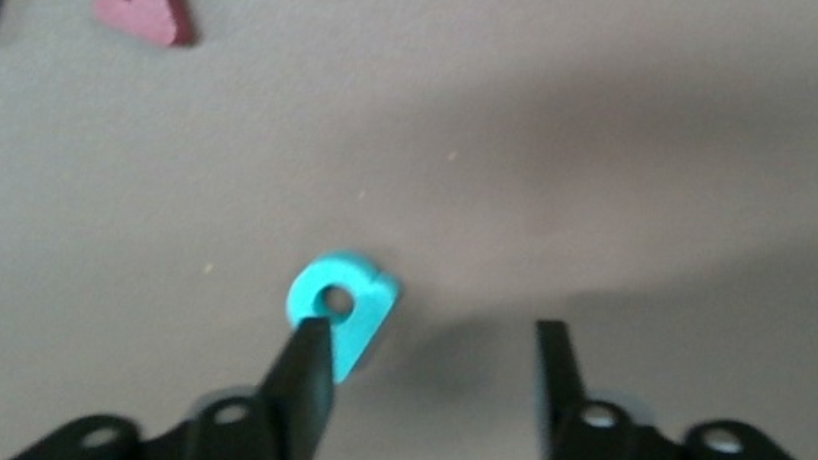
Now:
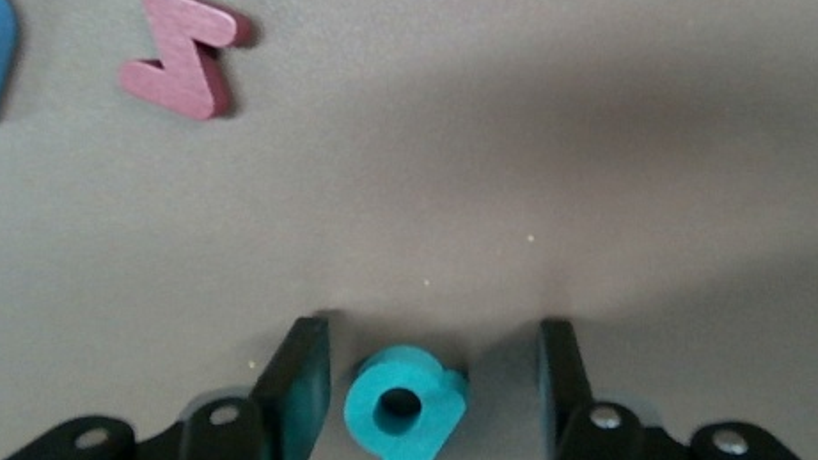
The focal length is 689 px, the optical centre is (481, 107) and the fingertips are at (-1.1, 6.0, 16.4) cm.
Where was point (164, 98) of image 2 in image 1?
[132, 28]
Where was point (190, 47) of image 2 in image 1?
out of view
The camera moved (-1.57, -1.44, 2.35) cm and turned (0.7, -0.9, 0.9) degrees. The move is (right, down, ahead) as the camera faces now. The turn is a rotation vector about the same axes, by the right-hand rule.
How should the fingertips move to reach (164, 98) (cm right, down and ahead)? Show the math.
In image 1: (132, 28)
Lens distortion: small
Corrected for the turn = (132, 28) rotated by (-0.7, 0.9, -0.9) degrees = (145, 42)
Shift in y = 42 − 98 = -56 px
Pixels from centre = 42 − 107 = -65 px
Depth = (focal length × move down − pixels from centre × move ahead) ÷ shift = (689 × (-1.44) − (-65) × 2.35) ÷ (-56) = (-992.16 − (-152.75)) ÷ (-56) = -839.41 ÷ (-56) = 15.0 cm
Right of the camera = (x − centre x) × depth ÷ focal length = (164 − 481) × 15.0 ÷ 689 = -6.9 cm
Down from the camera = (y − centre y) × depth ÷ focal length = (98 − 107) × 15.0 ÷ 689 = -0.2 cm
From the fingertips = (right, down, depth) − fingertips = (-6.9, -0.2, 15.0) − (-1.1, 6.0, 16.4) = (-5.8, -6.2, -1.4) cm
Would closing now pinch that exact spot? no
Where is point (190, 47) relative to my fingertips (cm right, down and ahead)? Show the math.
In image 1: out of view, so can't triangulate
Estimated depth ≈ 14.5 cm
Right of the camera = (x − centre x) × depth ÷ focal length = (190 − 481) × 14.5 ÷ 689 = -6.1 cm
Down from the camera = (y − centre y) × depth ÷ focal length = (47 − 107) × 14.5 ÷ 689 = -1.3 cm
From the fingertips = (right, down, depth) − fingertips = (-6.1, -1.3, 14.5) − (-1.1, 6.0, 16.4) = (-5.0, -7.3, -1.9) cm
Would closing now pinch that exact spot? no
